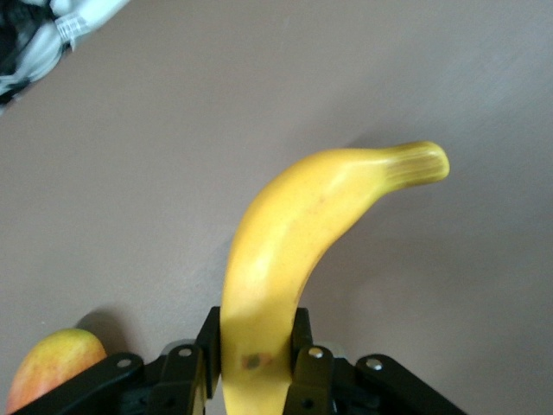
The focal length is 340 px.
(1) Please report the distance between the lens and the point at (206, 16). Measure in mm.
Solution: 228
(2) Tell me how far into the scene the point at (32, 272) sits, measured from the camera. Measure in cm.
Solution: 24.9
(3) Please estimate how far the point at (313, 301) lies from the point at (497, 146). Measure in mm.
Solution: 149
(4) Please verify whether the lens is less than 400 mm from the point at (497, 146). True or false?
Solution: true
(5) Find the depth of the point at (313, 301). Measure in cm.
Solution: 21.9
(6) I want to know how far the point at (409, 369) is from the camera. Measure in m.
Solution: 0.210
